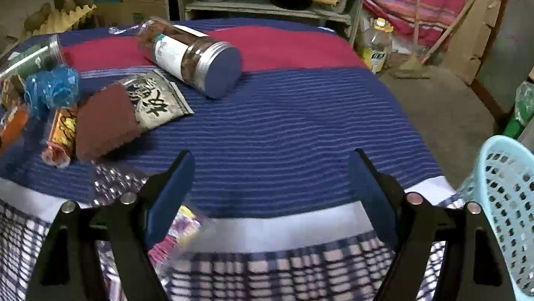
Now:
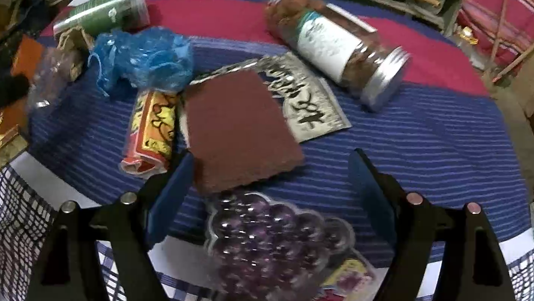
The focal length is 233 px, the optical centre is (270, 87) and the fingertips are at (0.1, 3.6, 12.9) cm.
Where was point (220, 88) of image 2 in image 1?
[98, 100]
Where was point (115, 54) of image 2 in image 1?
[37, 88]
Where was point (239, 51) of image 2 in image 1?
[122, 75]
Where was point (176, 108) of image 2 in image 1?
[76, 118]
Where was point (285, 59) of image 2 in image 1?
[150, 74]
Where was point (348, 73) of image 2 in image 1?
[185, 72]
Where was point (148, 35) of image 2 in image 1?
[55, 72]
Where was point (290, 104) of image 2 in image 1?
[142, 102]
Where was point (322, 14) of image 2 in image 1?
[166, 34]
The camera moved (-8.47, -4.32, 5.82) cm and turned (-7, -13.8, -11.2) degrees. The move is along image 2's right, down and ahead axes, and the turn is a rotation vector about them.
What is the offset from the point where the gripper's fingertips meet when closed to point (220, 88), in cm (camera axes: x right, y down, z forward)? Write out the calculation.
In image 1: (98, 100)
Lens distortion: too large to triangulate
Estimated depth ≈ 15.8 cm
Right of the camera = (x - centre x) * depth / focal length = (220 - 270) * 15.8 / 233 = -3.4 cm
Down from the camera = (y - centre y) * depth / focal length = (88 - 87) * 15.8 / 233 = 0.1 cm
Offset = (right, down, depth) - fingertips = (-3.4, 0.1, 15.8) - (0.1, 3.6, 12.9) = (-3.5, -3.5, 2.9) cm
Between the fingers? no
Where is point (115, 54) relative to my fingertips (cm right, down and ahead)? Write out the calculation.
In image 1: (37, 88)
Lens distortion: too large to triangulate
Estimated depth ≈ 14.8 cm
Right of the camera ≈ -11.8 cm
Down from the camera ≈ -2.5 cm
Offset = (right, down, depth) - fingertips = (-11.8, -2.5, 14.8) - (0.1, 3.6, 12.9) = (-11.9, -6.1, 1.9) cm
Between the fingers? no
